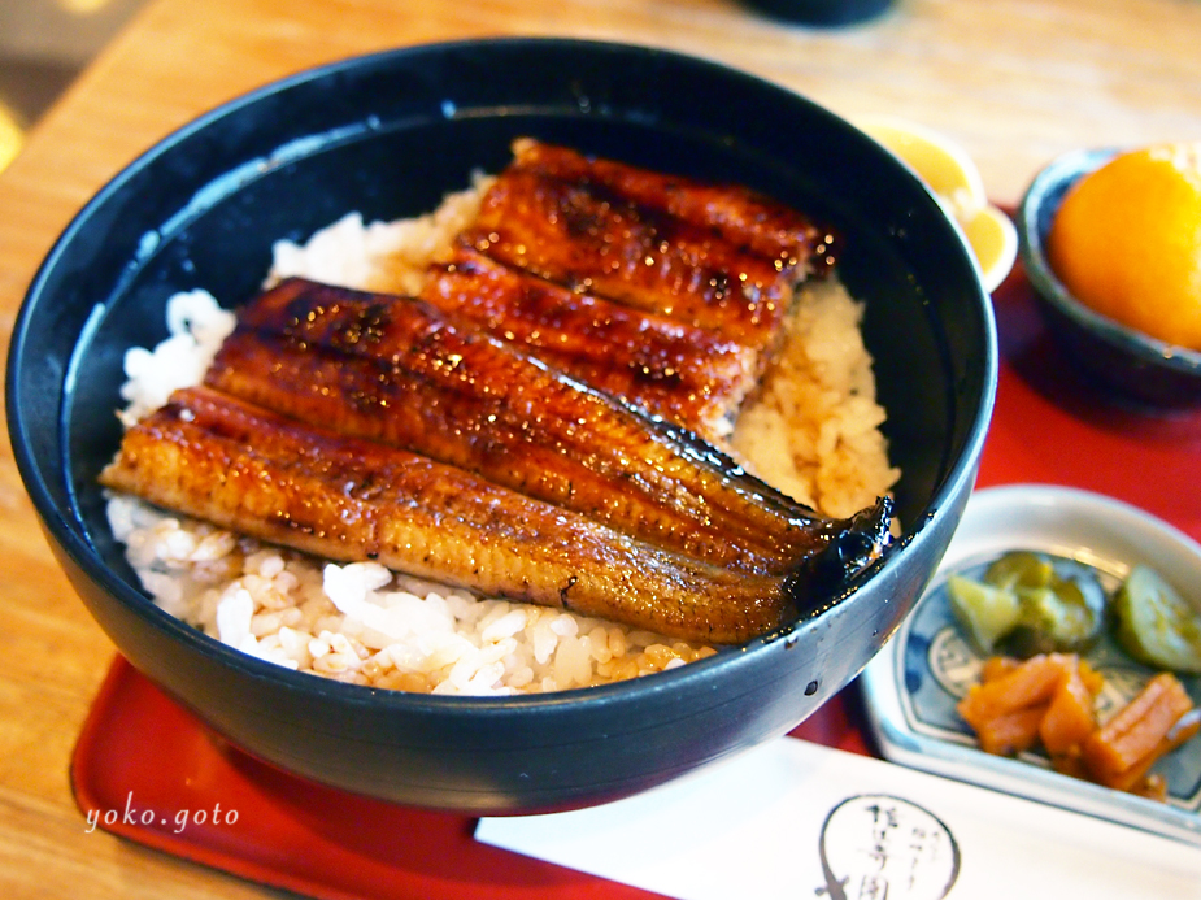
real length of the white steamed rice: 133 millimeters.
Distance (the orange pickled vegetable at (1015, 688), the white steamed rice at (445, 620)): 100 millimeters.
